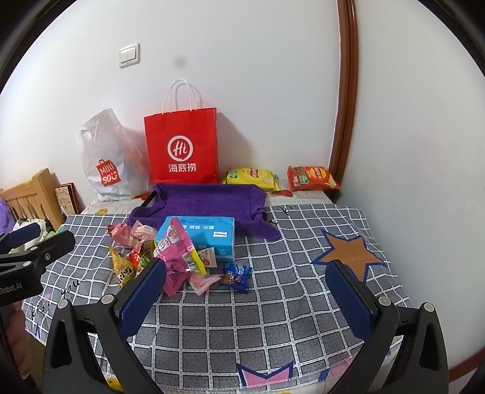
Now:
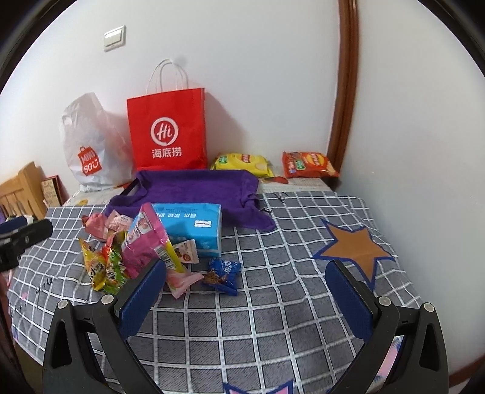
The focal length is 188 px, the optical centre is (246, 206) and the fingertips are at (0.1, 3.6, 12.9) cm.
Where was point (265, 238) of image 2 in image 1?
[272, 246]
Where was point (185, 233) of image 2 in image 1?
[205, 242]
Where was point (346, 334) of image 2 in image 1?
[338, 326]
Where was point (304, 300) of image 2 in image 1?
[303, 297]
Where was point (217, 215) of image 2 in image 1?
[231, 227]
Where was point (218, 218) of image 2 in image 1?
[232, 229]
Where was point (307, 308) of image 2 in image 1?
[305, 303]
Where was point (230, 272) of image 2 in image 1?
[243, 274]
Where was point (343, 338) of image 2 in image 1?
[335, 329]
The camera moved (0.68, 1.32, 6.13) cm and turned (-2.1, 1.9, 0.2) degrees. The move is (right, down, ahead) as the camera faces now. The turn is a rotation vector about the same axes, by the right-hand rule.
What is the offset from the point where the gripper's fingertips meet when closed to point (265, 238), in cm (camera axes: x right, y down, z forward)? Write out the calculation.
Match in image 1: (272, 246)
Lens distortion: small
Corrected for the turn = (272, 246) rotated by (2.1, -1.9, -0.2) degrees = (266, 239)
Parallax in x = 266 - 265 = 1 px, too small to triangulate
Depth by eye ≈ 34.7 cm
Right of the camera ≈ 3.6 cm
Down from the camera ≈ 6.1 cm
Offset = (right, down, depth) - fingertips = (3.6, 6.1, 34.7) - (0.1, 3.6, 12.9) = (3.5, 2.5, 21.8) cm
Between the fingers? no
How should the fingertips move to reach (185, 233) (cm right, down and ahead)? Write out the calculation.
Match in image 1: (205, 242)
Lens distortion: too large to triangulate
Depth by eye ≈ 27.3 cm
Right of the camera ≈ -9.3 cm
Down from the camera ≈ 4.1 cm
Offset = (right, down, depth) - fingertips = (-9.3, 4.1, 27.3) - (0.1, 3.6, 12.9) = (-9.4, 0.5, 14.4) cm
Between the fingers? no
